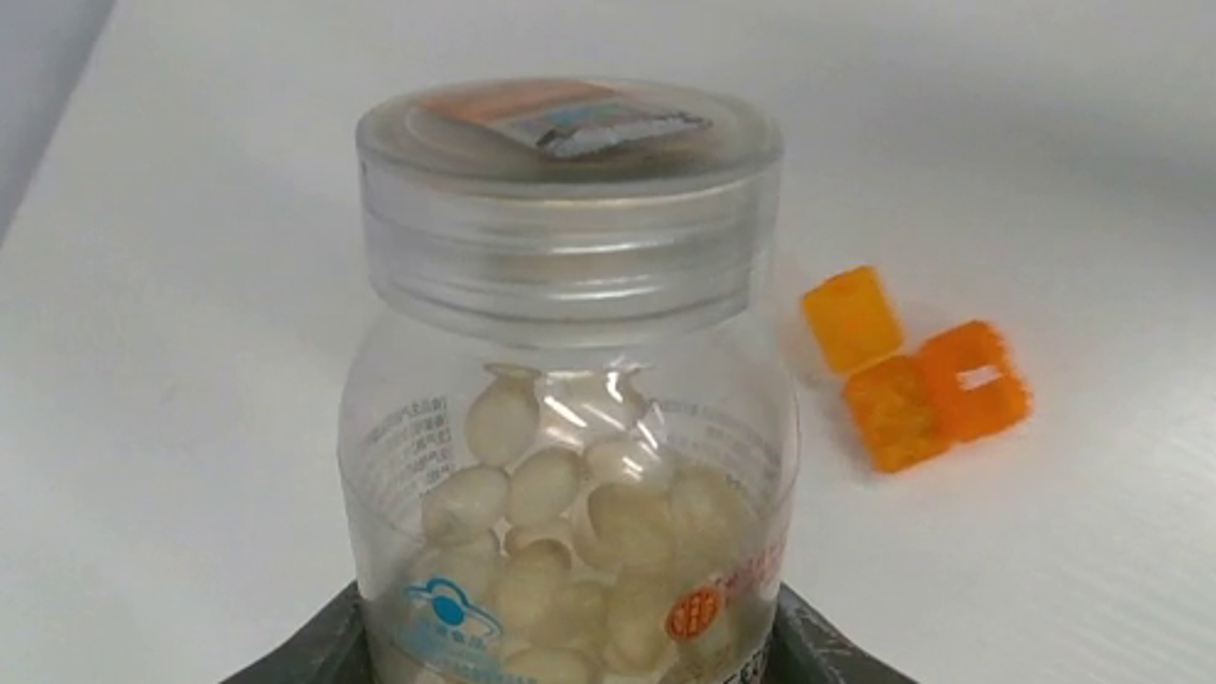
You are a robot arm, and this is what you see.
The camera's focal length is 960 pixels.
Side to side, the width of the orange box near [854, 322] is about 2.8 cm.
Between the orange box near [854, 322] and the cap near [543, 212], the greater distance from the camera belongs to the orange box.
